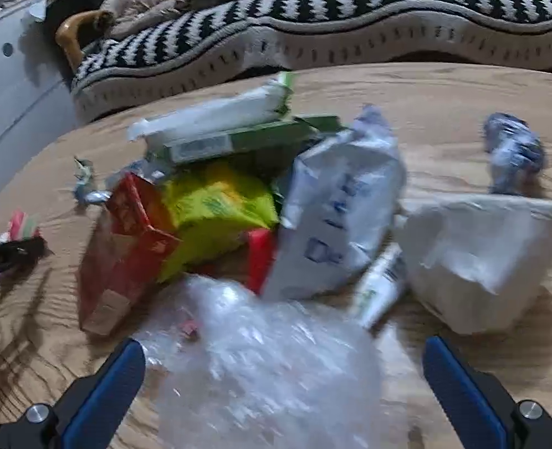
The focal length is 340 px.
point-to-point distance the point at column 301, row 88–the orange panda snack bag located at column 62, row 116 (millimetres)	not in the image
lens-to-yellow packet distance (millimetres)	181
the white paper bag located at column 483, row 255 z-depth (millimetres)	107
